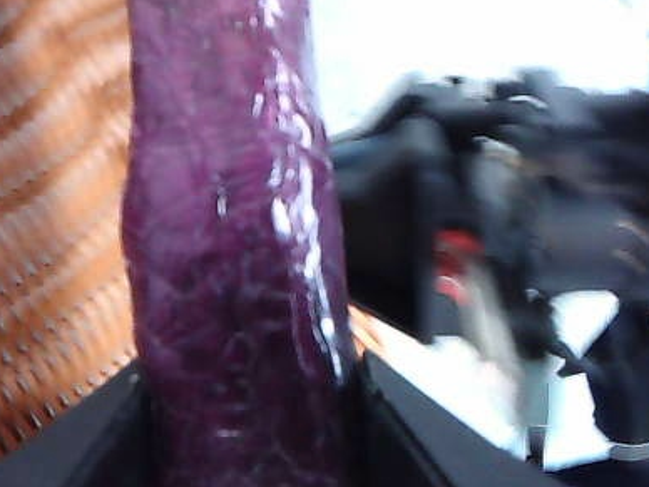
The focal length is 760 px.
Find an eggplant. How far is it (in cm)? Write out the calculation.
Location: (236, 307)
Edge pixels: (123, 238), (338, 215)
Span in the image = √((338 − 123)² + (238 − 215)²) = 216 px
Actual span ≈ 3.2 cm
Depth = focal length × actual span ÷ span in the image = 760 × 3.2 ÷ 216 = 11.3 cm
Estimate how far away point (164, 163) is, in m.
0.111
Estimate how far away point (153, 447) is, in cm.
9.5
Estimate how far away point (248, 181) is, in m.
0.106
